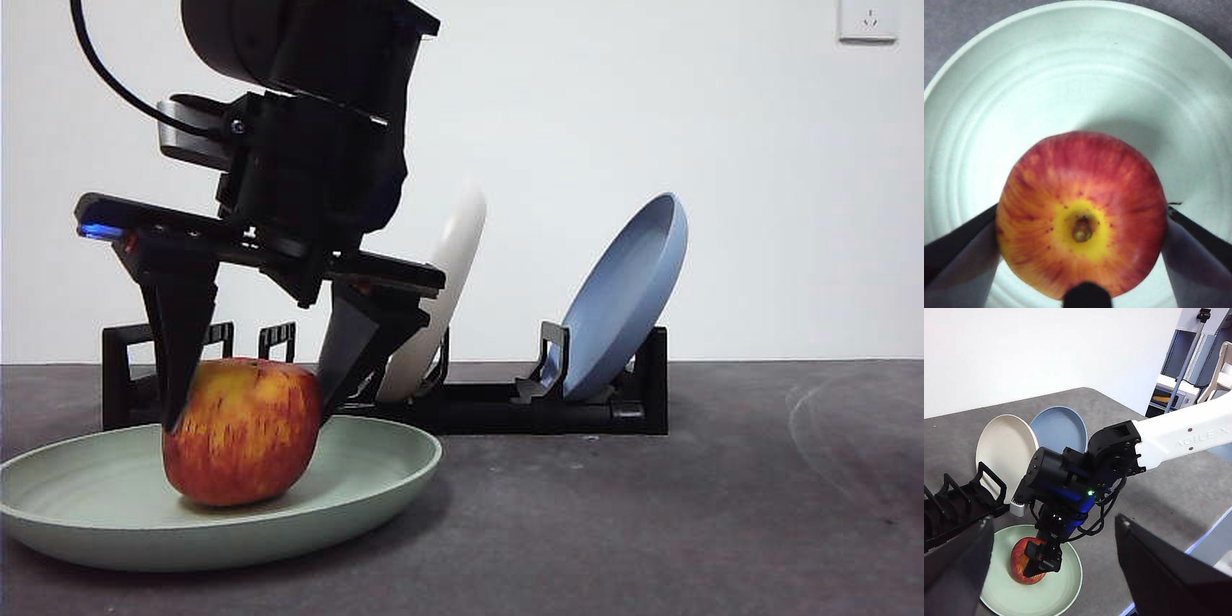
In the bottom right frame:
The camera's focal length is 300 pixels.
Gripper-to-apple at <1017, 562> alignment offset, please. (in centimetres) Roughly is fine. Reply in plain English.
To face the apple at <1017, 562> head-on, the hand should translate 6 cm left and 27 cm down.
In the eye-in-hand camera, how far vertically is the plate at <1063, 597> from the gripper's approach line, in centimetres? Roughly is fine. Reply in plain English.
To bring the jaws onto the plate at <1063, 597> vertically in the wrist view, the gripper should travel 33 cm down.
gripper pushed 15 cm where it points... still short of the plate at <1063, 597>? Return a boolean.
true
The apple at <1017, 562> — depth, in centimetres? Roughly is fine. Reply in plain English.
The distance from the camera to the apple at <1017, 562> is 51 cm.
